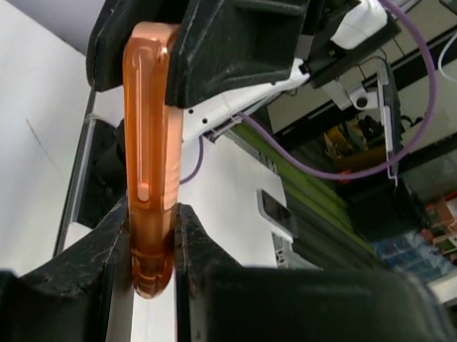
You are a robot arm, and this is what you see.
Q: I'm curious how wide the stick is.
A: around 14 mm
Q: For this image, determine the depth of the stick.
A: around 94 mm
